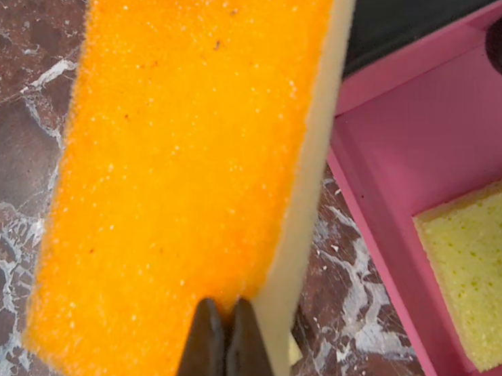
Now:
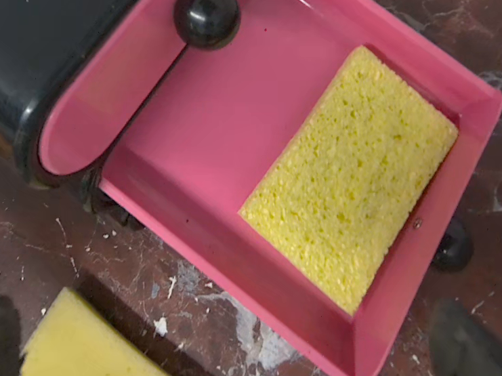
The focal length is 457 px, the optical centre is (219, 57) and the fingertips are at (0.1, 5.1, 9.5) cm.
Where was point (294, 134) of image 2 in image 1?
out of view
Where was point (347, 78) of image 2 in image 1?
out of view
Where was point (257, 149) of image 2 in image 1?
[460, 173]
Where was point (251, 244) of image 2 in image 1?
[409, 250]
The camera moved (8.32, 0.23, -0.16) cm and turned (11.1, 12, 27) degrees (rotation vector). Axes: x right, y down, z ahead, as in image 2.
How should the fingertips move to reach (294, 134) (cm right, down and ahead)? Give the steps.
In image 1: out of view, so can't triangulate
Depth by eye ≈ 27.5 cm
Right of the camera ≈ 4.5 cm
Down from the camera ≈ 4.4 cm
From the fingertips = (right, down, depth) - fingertips = (4.5, 4.4, 27.5) - (0.1, 5.1, 9.5) = (4.4, -0.7, 18.0) cm
Between the fingers? no
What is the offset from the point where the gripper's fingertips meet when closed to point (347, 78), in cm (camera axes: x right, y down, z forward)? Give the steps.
In image 1: out of view, so can't triangulate
Depth by eye ≈ 27.6 cm
Right of the camera = (x - centre x) × depth / focal length = (347 - 219) × 27.6 / 457 = 7.7 cm
Down from the camera = (y - centre y) × depth / focal length = (78 - 57) × 27.6 / 457 = 1.3 cm
From the fingertips = (right, down, depth) - fingertips = (7.7, 1.3, 27.6) - (0.1, 5.1, 9.5) = (7.6, -3.8, 18.1) cm
Between the fingers? no
